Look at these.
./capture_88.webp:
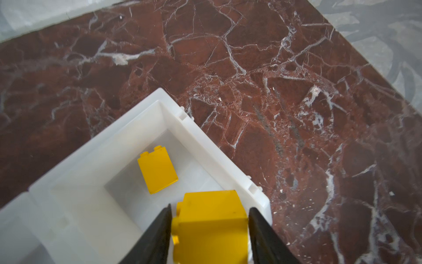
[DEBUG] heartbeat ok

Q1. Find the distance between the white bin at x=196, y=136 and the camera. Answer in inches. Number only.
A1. 5.4

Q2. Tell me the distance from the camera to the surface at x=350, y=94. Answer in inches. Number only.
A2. 11.6

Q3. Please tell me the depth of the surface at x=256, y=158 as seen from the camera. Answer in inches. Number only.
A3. 8.8

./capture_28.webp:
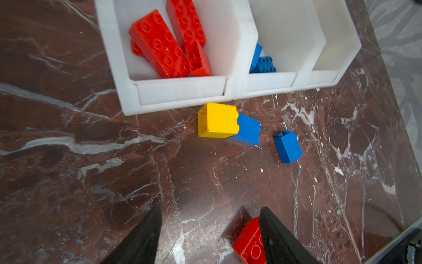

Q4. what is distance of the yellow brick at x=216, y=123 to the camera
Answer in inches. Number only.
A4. 6.5

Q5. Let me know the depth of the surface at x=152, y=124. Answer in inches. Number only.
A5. 6.6

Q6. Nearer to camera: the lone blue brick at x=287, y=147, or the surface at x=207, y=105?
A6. surface at x=207, y=105

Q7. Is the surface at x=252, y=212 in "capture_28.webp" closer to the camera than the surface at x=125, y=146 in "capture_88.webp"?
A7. Nope.

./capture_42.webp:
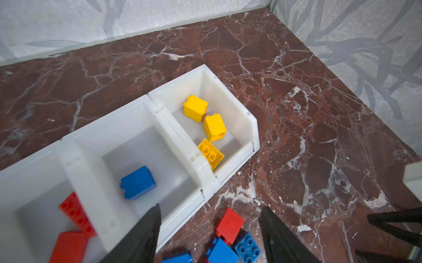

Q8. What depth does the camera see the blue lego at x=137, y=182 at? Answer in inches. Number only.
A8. 8.8

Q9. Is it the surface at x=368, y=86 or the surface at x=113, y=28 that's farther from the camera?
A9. surface at x=368, y=86

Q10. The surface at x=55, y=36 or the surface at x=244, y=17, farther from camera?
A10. surface at x=244, y=17

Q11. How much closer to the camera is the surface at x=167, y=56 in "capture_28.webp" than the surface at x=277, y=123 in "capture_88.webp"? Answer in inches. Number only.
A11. 3.6

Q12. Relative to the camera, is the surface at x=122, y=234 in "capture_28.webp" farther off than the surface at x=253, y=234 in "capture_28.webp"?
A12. Nope.

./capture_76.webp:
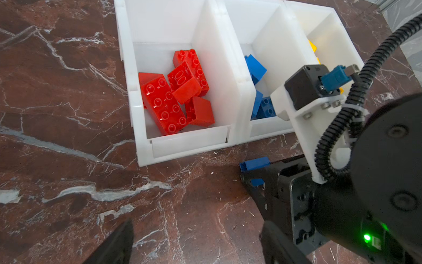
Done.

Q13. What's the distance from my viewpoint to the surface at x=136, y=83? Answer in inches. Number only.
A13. 6.1

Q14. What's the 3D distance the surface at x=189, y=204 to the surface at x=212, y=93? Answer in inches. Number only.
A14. 5.5

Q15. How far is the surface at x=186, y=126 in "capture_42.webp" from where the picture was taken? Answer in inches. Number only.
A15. 12.2

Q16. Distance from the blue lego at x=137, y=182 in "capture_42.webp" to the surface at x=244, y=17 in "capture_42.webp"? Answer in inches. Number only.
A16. 22.7

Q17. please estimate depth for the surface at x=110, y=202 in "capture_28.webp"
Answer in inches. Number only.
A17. 5.5

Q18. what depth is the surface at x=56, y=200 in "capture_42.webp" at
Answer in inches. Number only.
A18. 8.9

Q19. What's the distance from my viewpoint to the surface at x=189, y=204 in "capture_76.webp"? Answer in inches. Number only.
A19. 8.6

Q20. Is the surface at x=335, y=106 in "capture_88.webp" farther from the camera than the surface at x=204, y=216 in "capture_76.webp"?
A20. Yep.

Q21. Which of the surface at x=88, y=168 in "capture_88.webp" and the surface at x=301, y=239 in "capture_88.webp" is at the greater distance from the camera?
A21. surface at x=301, y=239 in "capture_88.webp"

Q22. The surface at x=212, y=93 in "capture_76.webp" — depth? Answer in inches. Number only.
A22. 9.9

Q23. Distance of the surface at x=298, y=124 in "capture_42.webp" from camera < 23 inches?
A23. Yep.

